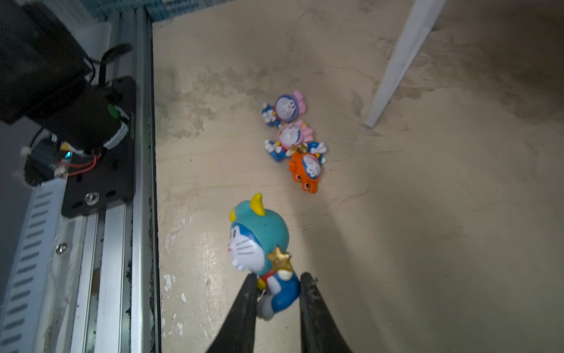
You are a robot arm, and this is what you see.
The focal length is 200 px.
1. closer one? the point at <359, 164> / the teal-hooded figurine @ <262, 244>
the teal-hooded figurine @ <262, 244>
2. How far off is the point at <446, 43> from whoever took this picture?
28.4 centimetres
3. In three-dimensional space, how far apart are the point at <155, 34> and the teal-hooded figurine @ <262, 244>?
44.2 centimetres
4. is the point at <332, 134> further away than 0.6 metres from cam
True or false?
false
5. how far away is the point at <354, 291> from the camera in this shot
16.4 centimetres
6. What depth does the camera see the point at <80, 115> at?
20.4 centimetres
